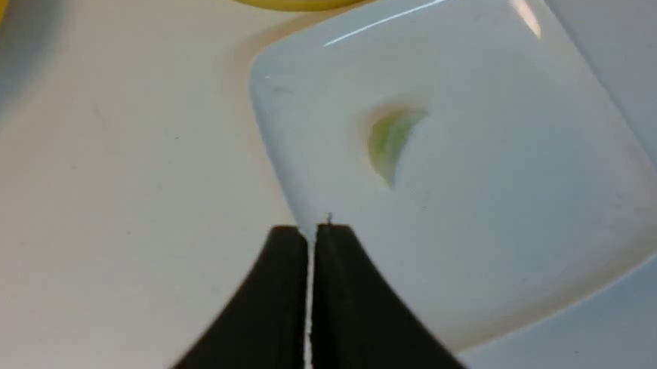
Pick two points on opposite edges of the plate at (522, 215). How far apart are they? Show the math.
Real size ≈ 24.2 cm
Opposite edges: (379, 0), (539, 319)
Size in the image = √((539 - 379)² + (319 - 0)²) = 357 px
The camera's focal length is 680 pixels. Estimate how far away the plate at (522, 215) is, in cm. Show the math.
Depth = focal length · real size / size in the image = 680 · 24.2 / 357 = 46.1 cm
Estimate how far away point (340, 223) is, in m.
0.451
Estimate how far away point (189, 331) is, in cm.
42.3
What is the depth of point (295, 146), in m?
0.466
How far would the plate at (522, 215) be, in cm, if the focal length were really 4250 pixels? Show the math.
Depth = focal length · real size / size in the image = 4250 · 24.2 / 357 = 288.1 cm
